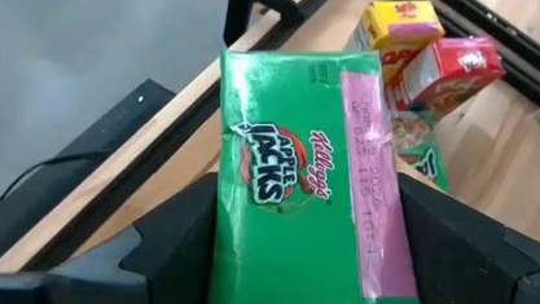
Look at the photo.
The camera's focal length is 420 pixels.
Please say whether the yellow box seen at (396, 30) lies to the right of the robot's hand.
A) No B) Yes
B) Yes
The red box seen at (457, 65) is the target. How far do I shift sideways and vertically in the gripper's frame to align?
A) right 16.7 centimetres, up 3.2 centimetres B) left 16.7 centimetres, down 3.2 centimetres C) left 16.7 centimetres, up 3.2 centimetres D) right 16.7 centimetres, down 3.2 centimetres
D) right 16.7 centimetres, down 3.2 centimetres
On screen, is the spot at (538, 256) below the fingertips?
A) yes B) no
A) yes
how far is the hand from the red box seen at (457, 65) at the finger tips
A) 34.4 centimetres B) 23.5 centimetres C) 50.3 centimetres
A) 34.4 centimetres
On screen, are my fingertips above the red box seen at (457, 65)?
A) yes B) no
B) no
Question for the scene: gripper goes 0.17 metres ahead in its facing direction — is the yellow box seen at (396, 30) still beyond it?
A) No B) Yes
B) Yes
